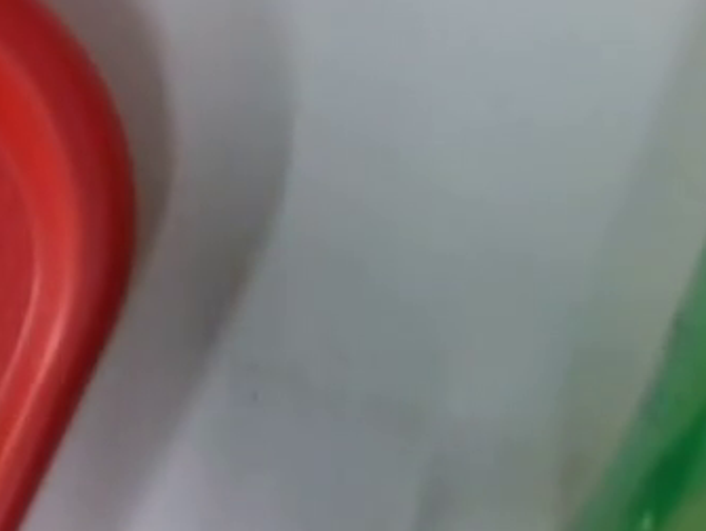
Query: Along the viewing direction, how far away is pixel (315, 352)? Use cm. Return JSON.
Result: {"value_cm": 13.0}
Query: How far is pixel (121, 253) from me, looking through this camera? Use cm. Return JSON.
Result: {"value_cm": 12.4}
Query: Depth estimate for pixel (511, 395), please. Use cm. Return JSON.
Result: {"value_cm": 12.7}
Query: Give the depth of pixel (268, 9) relative to the camera. Use cm. Return JSON.
Result: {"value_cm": 12.9}
Query: Distance of pixel (692, 215) from camera < 20 cm? Return JSON.
Result: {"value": true}
Query: distance camera pixel (378, 49)
Use cm. Return JSON.
Result: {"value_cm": 12.8}
